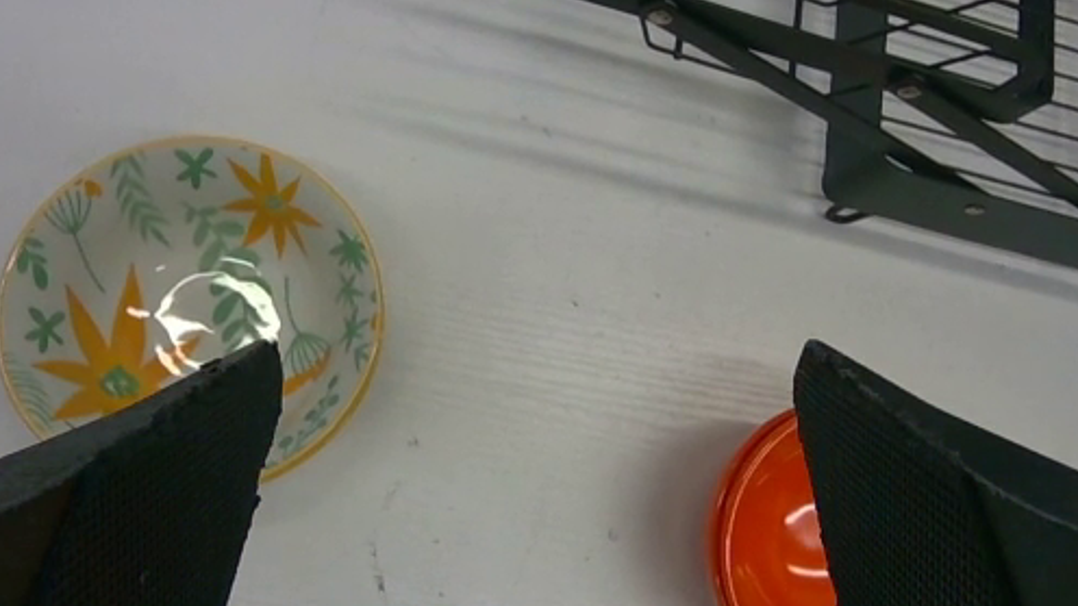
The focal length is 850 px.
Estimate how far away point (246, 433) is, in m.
0.136
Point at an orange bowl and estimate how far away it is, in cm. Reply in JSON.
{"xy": [774, 594], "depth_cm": 33.7}
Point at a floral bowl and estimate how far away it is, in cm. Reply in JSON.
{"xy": [185, 250], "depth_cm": 32.3}
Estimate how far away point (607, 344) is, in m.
0.380
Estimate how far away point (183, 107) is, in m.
0.360
